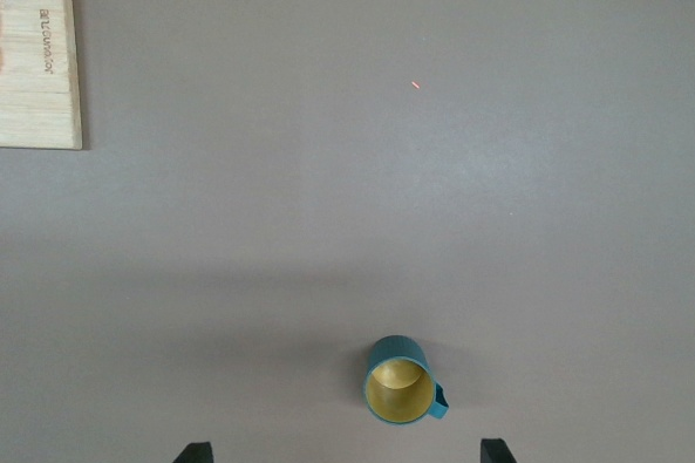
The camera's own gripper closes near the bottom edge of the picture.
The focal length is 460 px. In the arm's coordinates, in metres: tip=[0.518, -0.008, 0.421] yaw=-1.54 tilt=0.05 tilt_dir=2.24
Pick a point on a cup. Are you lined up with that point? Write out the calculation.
Cup: pixel (402, 392)
Going straight down, the gripper lands at: (380, 281)
Error right in the image ≈ 0.029 m
Error up in the image ≈ -0.146 m
Image right, in the arm's axes = (cos(yaw), sin(yaw)) = (cos(-1.54), sin(-1.54)) = (0.031, -1.000)
Image up, in the arm's axes = (-sin(yaw), cos(yaw)) = (1.000, 0.031)
Move = error right * image right + error up * image up = 0.029 * (0.031, -1.000) + (-0.146) * (1.000, 0.031) = (-0.145, -0.034) m
Target = tip + move = (0.518, -0.008) + (-0.145, -0.034) = (0.373, -0.042) m
Length of the move = sqrt((-0.145)^2 + (-0.034)^2) = 0.149 m
Lined up (within 0.02 m)? 0.149 >= 0.02, so no
